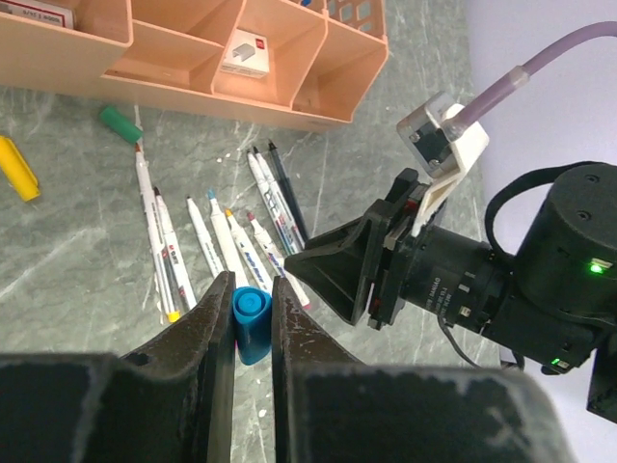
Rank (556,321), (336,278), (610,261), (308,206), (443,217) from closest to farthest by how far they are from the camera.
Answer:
(610,261)
(556,321)
(336,278)
(308,206)
(443,217)

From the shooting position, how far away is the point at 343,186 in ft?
1.53

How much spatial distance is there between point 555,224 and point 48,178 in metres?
0.29

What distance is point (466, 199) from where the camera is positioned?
2.235 feet

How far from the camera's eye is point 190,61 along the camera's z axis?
11.95 inches

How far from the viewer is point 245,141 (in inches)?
14.76

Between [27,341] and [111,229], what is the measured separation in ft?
0.29

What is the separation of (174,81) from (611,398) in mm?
343

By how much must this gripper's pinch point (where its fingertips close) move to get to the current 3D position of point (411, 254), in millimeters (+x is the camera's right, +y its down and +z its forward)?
(80, -5, 112)

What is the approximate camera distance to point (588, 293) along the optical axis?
0.21 meters

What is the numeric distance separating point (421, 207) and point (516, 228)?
574 mm

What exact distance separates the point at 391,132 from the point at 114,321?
0.40 meters

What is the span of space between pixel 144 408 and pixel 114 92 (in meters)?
0.29

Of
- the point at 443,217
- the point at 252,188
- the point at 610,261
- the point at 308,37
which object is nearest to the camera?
the point at 610,261

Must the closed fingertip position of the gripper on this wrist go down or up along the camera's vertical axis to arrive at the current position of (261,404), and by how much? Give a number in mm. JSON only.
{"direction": "down", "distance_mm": 136}

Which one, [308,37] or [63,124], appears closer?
[63,124]

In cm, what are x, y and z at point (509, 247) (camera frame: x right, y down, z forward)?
(35.6, 2.8, 76.6)

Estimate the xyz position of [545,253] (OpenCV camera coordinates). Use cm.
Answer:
(11.5, 1.1, 21.2)

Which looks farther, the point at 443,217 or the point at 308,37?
the point at 443,217

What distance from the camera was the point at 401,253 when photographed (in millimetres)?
259

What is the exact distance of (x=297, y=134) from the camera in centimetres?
42.2

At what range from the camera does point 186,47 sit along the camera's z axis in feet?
0.93

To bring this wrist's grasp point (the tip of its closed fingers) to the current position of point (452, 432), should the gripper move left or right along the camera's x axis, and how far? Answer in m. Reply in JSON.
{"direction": "right", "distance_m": 0.029}

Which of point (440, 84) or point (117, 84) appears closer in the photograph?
point (117, 84)

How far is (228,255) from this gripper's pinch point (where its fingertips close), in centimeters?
20.3

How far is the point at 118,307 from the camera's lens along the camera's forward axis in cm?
28.5

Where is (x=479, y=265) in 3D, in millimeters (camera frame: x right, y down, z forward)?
(105, 21, 265)
